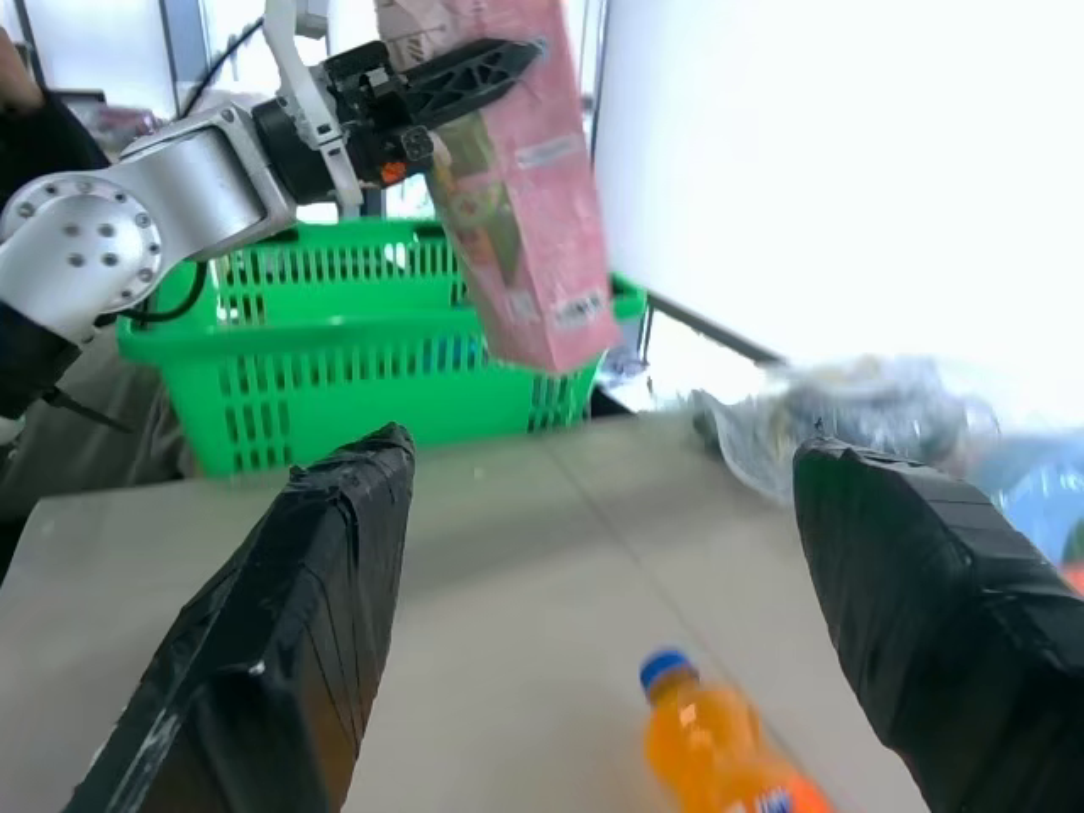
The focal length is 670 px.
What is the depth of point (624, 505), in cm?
53.5
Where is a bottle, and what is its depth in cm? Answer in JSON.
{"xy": [705, 746], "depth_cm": 28.5}
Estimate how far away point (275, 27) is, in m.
0.268
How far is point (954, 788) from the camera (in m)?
0.066
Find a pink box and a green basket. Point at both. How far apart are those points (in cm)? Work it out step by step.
Pink box: pixel (510, 178), depth: about 31.2 cm
Green basket: pixel (280, 371), depth: about 49.3 cm
Offset in the image plane: about 19.5 cm
Depth offset = 49.3 - 31.2 = 18.1 cm
Distance = sqrt(offset in the image plane^2 + depth offset^2) = sqrt(19.5^2 + 18.1^2) = 26.6 cm
